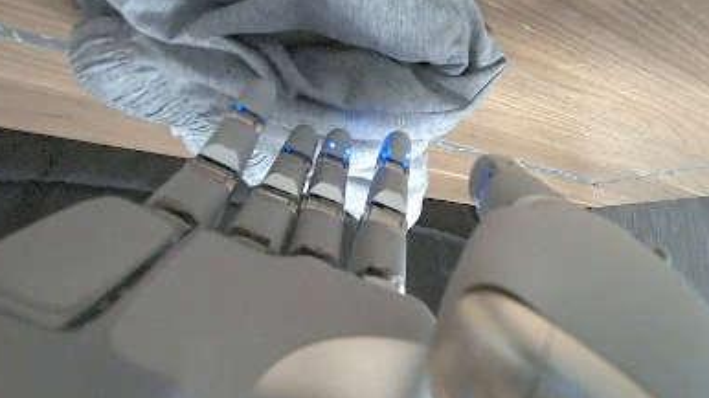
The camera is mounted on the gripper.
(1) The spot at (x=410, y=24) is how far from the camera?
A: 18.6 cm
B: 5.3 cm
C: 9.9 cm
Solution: A
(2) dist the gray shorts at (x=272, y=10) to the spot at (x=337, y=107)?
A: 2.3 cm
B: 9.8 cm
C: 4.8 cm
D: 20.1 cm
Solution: C
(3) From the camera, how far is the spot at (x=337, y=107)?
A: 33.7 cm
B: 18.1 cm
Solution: B
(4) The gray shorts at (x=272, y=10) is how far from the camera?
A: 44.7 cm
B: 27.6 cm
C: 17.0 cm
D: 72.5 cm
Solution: C
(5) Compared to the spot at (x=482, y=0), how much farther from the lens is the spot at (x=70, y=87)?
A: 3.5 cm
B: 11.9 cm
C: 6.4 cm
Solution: B
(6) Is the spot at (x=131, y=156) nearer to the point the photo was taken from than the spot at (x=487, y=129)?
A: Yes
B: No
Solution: B
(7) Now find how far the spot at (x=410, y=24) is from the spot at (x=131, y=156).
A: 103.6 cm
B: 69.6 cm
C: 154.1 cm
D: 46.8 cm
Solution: D
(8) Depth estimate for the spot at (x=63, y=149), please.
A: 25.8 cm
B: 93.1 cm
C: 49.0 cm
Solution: C
